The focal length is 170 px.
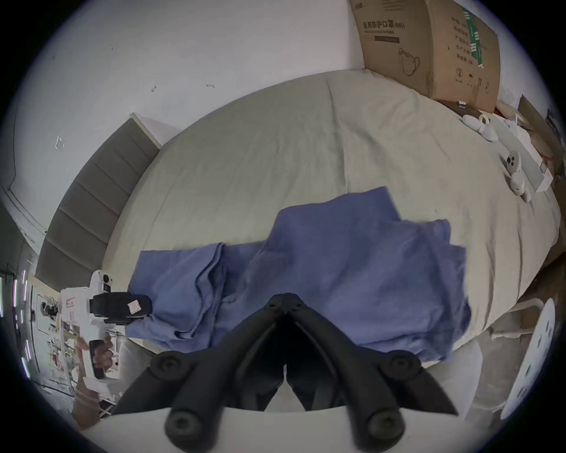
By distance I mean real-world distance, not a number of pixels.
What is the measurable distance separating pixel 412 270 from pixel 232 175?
0.356 meters

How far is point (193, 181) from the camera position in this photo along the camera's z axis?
396mm

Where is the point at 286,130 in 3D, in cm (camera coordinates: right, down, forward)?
(0.9, -23.7, 37.0)

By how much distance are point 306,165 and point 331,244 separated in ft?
0.538

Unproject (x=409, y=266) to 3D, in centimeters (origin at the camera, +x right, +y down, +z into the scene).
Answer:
(13.5, 4.2, 14.2)

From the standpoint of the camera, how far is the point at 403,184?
0.667ft

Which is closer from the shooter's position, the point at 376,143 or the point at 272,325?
the point at 272,325

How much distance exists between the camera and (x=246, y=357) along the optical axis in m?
0.050

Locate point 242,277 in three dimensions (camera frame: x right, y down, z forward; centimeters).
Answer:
(-5.1, 6.4, 20.4)

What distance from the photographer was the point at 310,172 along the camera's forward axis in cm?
27.0

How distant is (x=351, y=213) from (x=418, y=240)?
8.9cm

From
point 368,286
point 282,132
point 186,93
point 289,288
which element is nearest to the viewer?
point 368,286

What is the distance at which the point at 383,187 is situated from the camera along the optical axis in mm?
208

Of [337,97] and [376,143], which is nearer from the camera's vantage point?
[376,143]

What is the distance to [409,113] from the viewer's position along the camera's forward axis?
281mm

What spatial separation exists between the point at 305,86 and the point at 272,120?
33.7 centimetres

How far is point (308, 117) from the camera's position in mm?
374

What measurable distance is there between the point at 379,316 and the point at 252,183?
11.27 inches

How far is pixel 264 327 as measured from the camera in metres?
0.070

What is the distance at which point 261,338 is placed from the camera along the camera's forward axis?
0.063 metres

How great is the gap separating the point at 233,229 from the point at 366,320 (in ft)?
0.729

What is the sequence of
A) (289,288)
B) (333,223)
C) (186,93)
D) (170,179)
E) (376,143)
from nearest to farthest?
(289,288) → (333,223) → (376,143) → (170,179) → (186,93)
